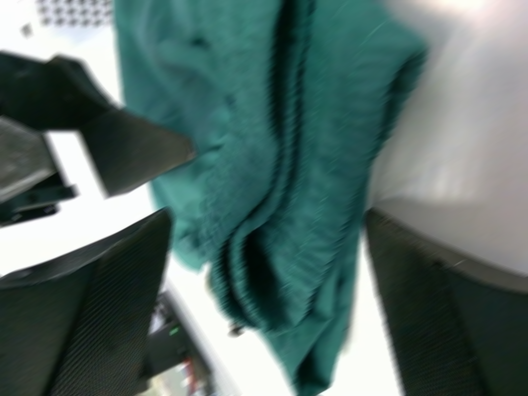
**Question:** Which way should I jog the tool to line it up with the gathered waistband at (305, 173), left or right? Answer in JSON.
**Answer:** {"answer": "right"}

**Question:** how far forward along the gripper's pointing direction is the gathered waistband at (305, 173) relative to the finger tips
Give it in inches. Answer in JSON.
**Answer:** {"answer_in": 1.0}

